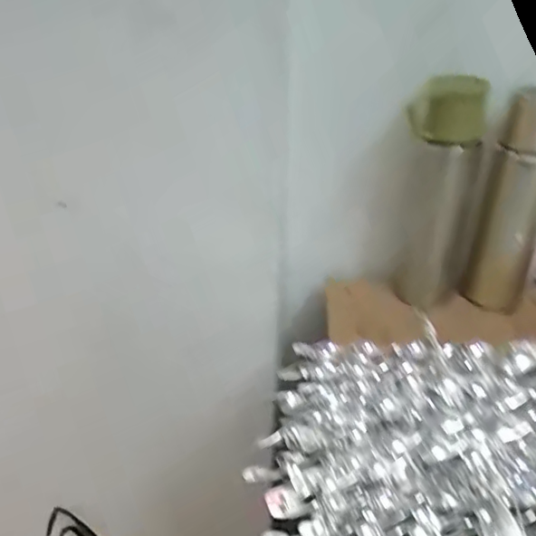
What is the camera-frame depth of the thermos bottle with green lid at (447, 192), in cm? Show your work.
Edges: (450, 74), (426, 310)
Physical size parallel to the image plane ~ 26.1 cm
Size in the image = sqrt((450 - 426)**2 + (310 - 74)**2) = 237 px
Focal length ~ 570 px
Depth = focal length * physical size / size in the image = 570 * 26.1 / 237 = 62.8 cm
